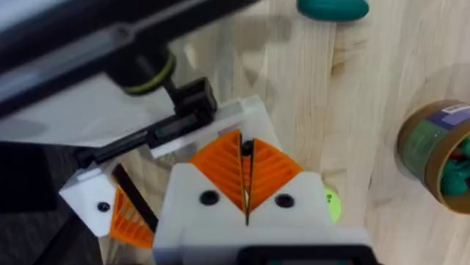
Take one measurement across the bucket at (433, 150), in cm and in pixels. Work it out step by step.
Actual size ≈ 13.9 cm
Edge pixels: (433, 102), (433, 196)
Size in the image = 196 - 102 = 94 px
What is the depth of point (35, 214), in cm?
133.5
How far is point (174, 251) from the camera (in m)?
0.117
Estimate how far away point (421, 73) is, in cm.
39.0
